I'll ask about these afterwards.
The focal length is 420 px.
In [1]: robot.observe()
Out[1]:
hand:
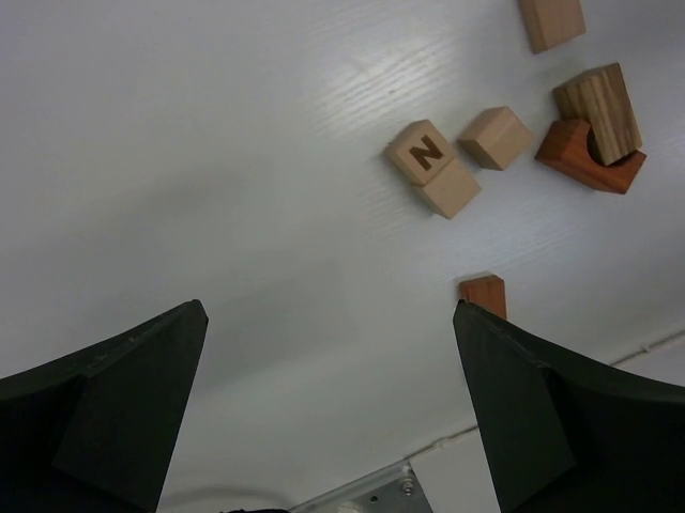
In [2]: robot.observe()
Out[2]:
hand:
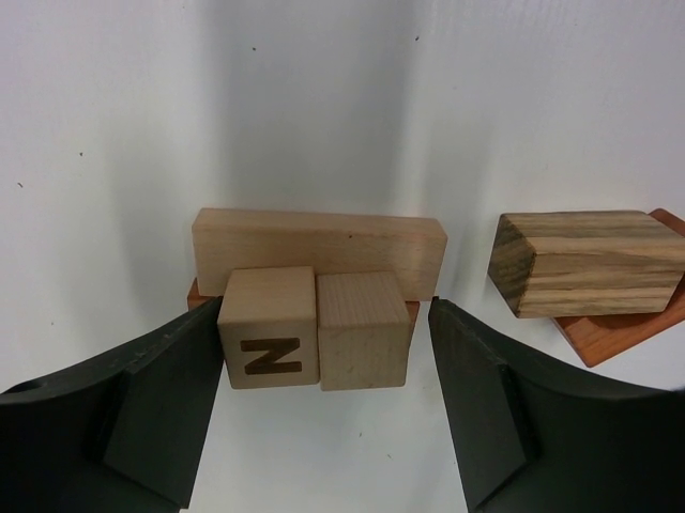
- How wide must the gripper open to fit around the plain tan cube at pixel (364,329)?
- 2.9 centimetres
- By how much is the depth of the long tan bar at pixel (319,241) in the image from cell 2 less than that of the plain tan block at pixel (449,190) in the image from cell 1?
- 12.6 centimetres
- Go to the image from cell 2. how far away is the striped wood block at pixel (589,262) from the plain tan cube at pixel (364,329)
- 8.1 centimetres
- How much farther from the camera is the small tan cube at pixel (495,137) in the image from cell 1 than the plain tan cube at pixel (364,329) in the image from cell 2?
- 13.7 centimetres
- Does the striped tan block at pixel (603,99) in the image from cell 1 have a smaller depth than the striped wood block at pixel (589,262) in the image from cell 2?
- nope
